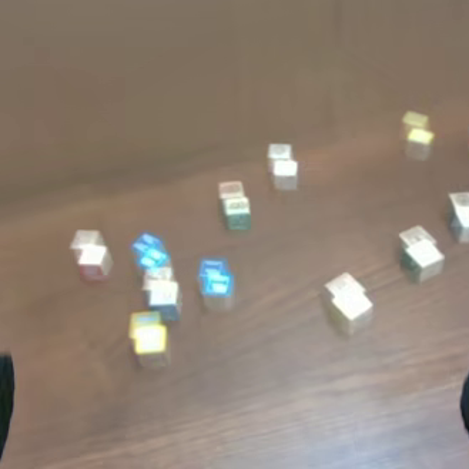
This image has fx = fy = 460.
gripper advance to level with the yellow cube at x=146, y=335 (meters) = 0.294
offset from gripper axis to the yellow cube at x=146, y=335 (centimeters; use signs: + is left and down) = [7.3, 24.4]
